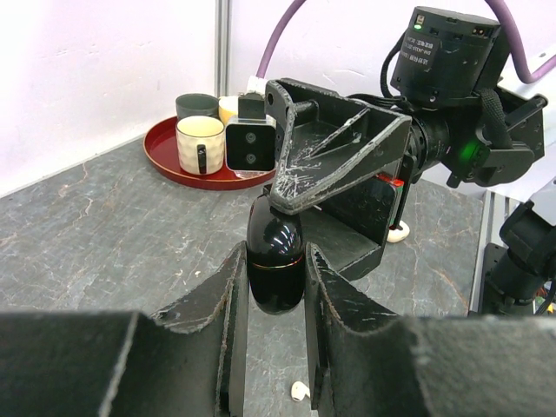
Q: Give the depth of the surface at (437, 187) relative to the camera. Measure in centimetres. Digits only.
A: 74.2
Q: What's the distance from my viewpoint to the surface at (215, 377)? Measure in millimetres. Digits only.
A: 64
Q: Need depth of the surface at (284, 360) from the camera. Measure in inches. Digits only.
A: 15.4
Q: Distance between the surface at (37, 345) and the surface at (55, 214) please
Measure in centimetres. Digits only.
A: 59.5
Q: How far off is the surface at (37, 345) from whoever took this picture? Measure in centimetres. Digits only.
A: 3.2
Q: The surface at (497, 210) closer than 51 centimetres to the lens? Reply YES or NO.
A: NO
